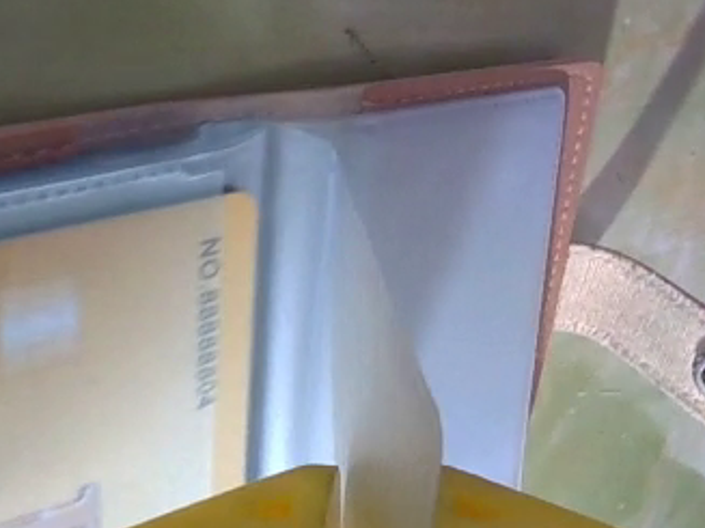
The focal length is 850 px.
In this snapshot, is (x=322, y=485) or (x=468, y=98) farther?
(x=468, y=98)

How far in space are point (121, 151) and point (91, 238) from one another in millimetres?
10

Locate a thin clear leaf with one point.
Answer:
[386,384]

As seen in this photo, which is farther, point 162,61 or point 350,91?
point 350,91

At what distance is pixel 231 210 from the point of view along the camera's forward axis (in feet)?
0.339

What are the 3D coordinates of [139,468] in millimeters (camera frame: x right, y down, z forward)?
(-27, 26, 110)

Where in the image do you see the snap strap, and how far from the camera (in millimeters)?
[669,337], 168 millimeters

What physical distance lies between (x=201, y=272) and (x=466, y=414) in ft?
0.247

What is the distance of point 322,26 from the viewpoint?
0.116m

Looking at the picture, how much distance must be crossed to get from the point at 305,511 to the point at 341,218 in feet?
0.152

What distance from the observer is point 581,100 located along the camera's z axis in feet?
0.516

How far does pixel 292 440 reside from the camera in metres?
0.128

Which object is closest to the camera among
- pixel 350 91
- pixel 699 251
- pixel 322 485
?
pixel 322 485

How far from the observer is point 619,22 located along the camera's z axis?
0.538ft

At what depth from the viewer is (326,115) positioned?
0.113 meters

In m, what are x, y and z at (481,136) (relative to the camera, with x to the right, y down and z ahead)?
(0.021, -0.020, 0.133)

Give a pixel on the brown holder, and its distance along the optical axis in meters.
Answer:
(102, 134), 0.097 meters

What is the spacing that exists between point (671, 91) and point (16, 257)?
0.152 meters

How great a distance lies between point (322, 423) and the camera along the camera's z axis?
0.429 ft

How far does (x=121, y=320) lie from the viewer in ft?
0.326
